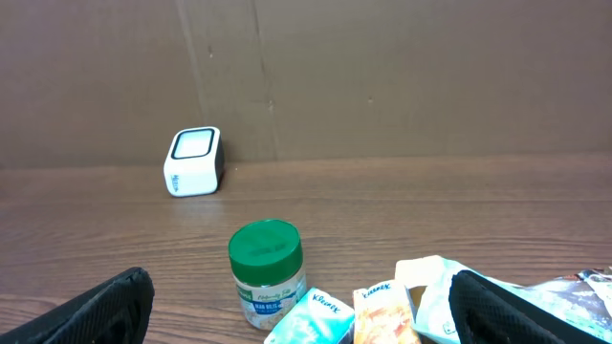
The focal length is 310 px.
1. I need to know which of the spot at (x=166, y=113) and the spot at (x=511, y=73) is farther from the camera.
The spot at (x=166, y=113).
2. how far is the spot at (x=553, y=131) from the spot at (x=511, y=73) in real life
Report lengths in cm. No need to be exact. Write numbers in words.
Thirteen centimetres.
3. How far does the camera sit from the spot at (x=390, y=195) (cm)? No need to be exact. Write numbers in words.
Forty-eight centimetres.
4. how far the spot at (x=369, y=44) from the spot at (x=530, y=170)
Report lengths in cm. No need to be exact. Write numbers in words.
Thirty-four centimetres.
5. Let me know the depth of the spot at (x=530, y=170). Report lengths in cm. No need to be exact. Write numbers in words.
Fifty-one centimetres.
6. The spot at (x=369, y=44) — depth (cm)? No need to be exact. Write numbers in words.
Fifty-three centimetres.
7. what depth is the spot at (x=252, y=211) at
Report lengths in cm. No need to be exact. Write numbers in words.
Forty-eight centimetres.
